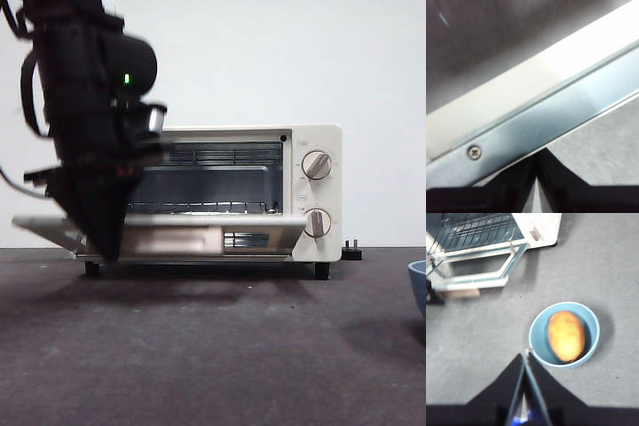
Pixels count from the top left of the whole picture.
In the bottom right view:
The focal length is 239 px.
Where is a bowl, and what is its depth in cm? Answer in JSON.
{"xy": [538, 339], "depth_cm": 43.7}
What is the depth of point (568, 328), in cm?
39.4
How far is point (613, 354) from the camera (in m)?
0.408
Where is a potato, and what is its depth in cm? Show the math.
Pixel: (566, 335)
Edges: (548, 336), (585, 336)
Span in the image = 585 − 548 = 37 px
Real span ≈ 6.1 cm
Depth = focal length × real span ÷ span in the image = 239 × 6.1 ÷ 37 = 39.4 cm
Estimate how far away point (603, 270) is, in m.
0.500
